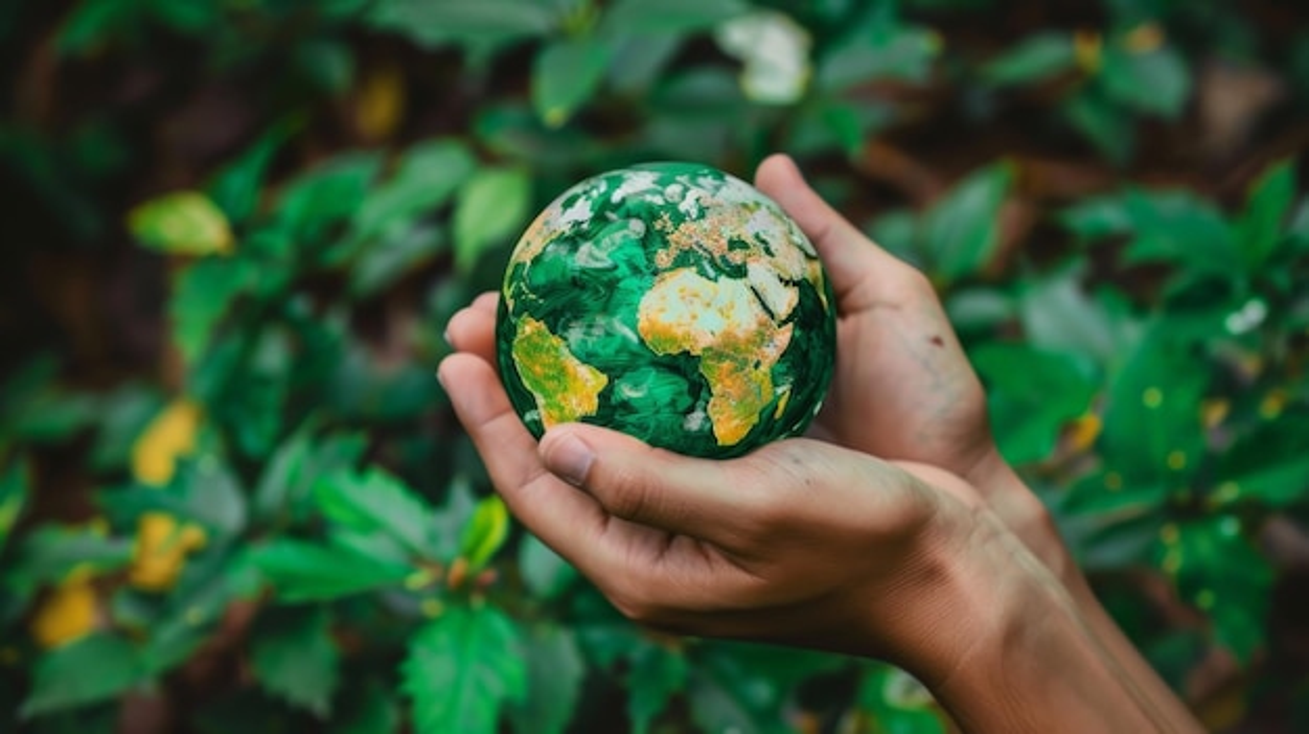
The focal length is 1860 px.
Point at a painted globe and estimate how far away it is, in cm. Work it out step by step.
Location: (668, 314)
Edge pixels: (504, 289), (835, 335)
Size in the image = √((835 − 504)² + (335 − 289)²) = 334 px
Actual size ≈ 10.4 cm
Distance = focal length × actual size ÷ size in the image = 1860 × 10.4 ÷ 334 = 57.9 cm
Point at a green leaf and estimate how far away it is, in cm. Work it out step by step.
Location: (320, 571)
Edge pixels: (251, 561), (412, 571)
Size in the image = √((412 − 251)² + (571 − 561)²) = 161 px
Actual size ≈ 5.3 cm
Distance = focal length × actual size ÷ size in the image = 1860 × 5.3 ÷ 161 = 61.2 cm
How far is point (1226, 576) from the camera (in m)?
0.65
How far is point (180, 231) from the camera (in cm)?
74.6
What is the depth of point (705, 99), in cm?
79.3
